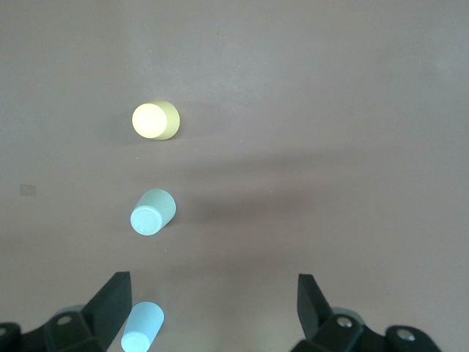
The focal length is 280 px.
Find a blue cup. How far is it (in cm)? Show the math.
Position in the image: (155, 209)
Opposite edges: (140, 200), (165, 225)
Apparent size = sqrt((165 - 140)^2 + (225 - 200)^2) = 35 px
True size: about 6.5 cm
Distance = focal length * true size / apparent size = 280 * 6.5 / 35 = 52.0 cm
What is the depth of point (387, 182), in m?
0.57
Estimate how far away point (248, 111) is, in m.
0.54
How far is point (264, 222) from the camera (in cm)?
59.1
